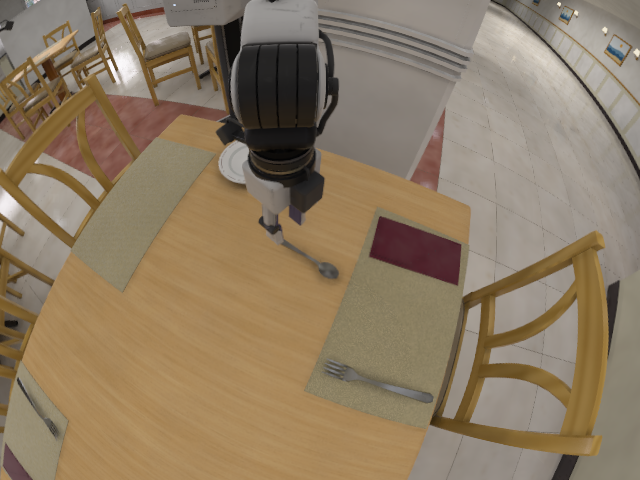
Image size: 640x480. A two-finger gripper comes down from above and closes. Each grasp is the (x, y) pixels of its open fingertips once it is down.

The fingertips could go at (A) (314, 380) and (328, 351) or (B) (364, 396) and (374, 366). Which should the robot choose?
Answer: B

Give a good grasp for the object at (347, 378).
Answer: [[377, 394], [384, 375]]

